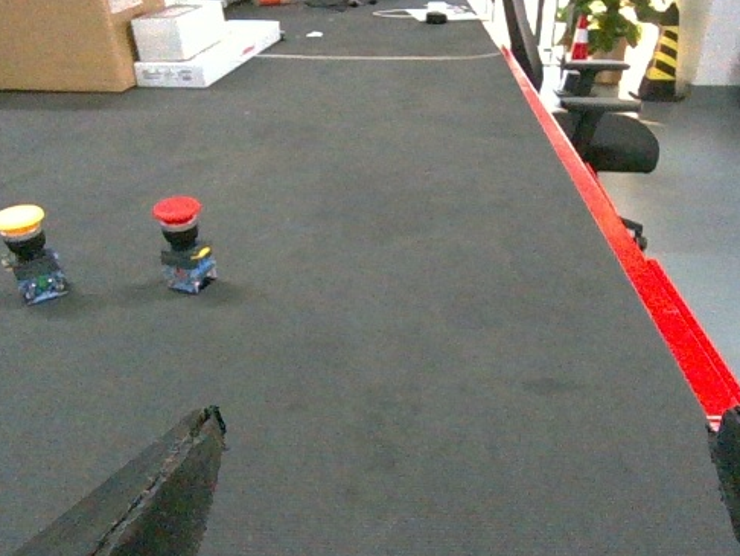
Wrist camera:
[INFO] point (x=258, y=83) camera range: 124 cm.
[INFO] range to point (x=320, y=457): 38 cm.
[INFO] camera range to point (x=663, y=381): 43 cm.
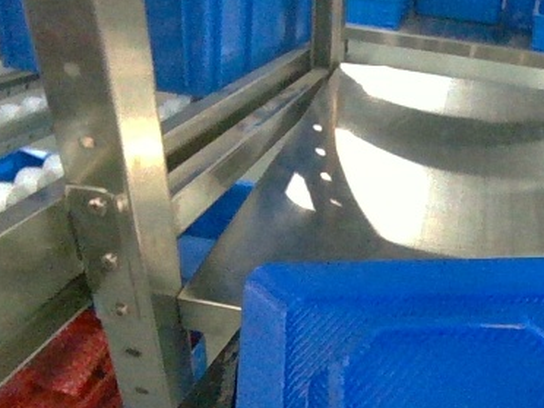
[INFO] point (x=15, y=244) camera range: 40 cm.
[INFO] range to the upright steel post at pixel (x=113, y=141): 40 cm.
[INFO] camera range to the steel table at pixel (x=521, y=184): 67 cm.
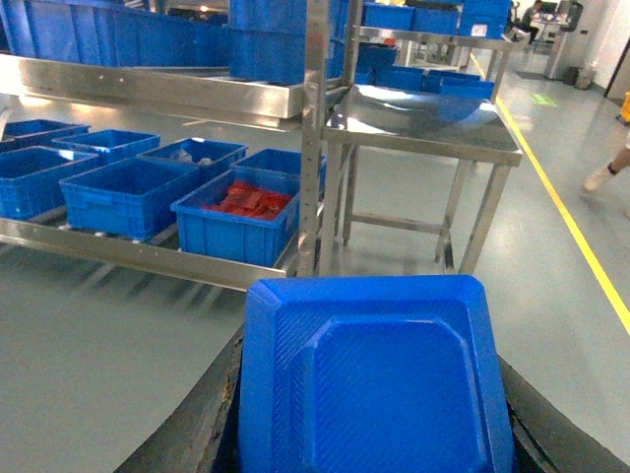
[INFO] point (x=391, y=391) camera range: 7 cm.
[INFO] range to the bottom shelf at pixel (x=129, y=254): 134 cm.
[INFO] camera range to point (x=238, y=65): 143 cm.
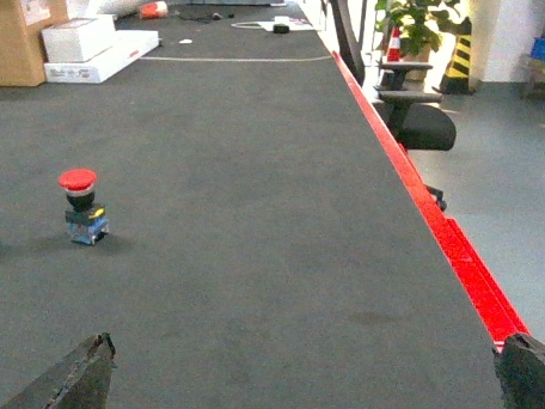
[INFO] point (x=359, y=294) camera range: 47 cm.
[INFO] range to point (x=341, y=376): 37 cm.
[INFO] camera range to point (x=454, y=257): 54 cm.
